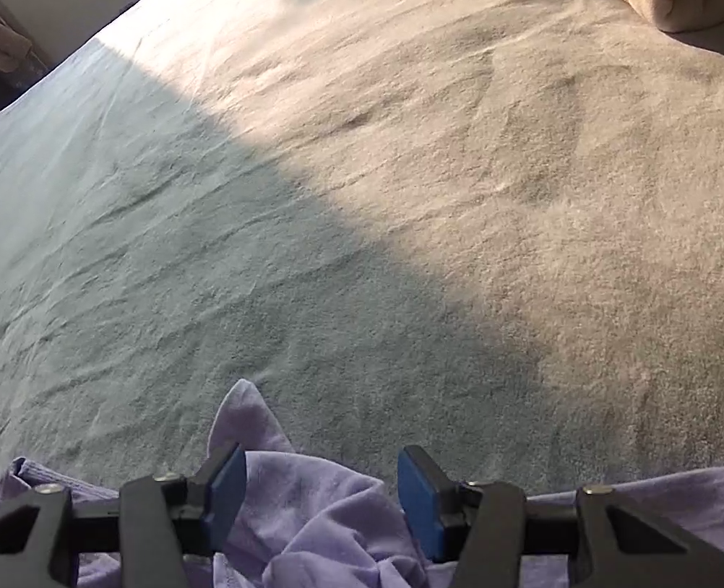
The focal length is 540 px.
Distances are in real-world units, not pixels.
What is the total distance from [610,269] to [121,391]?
10.29 inches

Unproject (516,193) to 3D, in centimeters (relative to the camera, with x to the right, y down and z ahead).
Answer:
(7.1, -4.6, 23.8)

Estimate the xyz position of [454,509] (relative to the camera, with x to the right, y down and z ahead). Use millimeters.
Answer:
(18, 40, 94)

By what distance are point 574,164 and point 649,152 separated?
37 mm

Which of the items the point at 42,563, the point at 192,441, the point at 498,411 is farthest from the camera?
the point at 192,441

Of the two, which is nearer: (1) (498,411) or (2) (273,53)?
(1) (498,411)

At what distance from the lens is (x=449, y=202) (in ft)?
0.829

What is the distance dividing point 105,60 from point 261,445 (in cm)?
101.4

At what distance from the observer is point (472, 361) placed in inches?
7.71

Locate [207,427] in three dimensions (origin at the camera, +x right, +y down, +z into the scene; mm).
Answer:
(-72, 62, 238)

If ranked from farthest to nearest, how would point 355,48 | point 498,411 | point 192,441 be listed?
point 355,48 > point 192,441 > point 498,411

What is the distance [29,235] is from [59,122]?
384mm

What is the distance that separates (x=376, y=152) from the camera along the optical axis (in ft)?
0.995

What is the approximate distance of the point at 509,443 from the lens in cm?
17.1

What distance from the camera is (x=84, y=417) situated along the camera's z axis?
0.950 feet

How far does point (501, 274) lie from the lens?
21.4 centimetres

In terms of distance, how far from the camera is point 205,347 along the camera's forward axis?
10.68 inches

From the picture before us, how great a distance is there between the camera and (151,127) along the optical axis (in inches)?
20.26

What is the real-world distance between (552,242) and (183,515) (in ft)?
0.584

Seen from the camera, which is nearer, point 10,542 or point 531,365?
point 10,542

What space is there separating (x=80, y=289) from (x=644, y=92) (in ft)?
1.342

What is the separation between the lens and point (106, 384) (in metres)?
0.300

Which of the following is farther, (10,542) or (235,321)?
(235,321)
